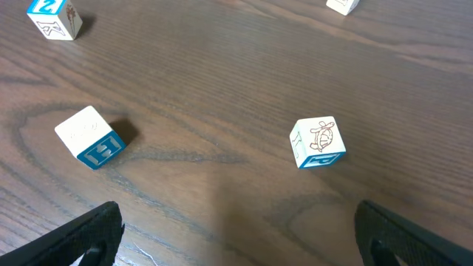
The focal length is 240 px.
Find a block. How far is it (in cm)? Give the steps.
Pixel: (92, 141)
Edge pixels: (73, 116), (107, 160)
Apparent size = sqrt((107 - 73)^2 + (160 - 116)^2) = 56 px
True size ≈ 4.1 cm
Depth = focal length * true size / apparent size = 240 * 4.1 / 56 = 17.6 cm
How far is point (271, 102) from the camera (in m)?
0.224
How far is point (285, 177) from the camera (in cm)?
19.1
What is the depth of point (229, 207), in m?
0.179
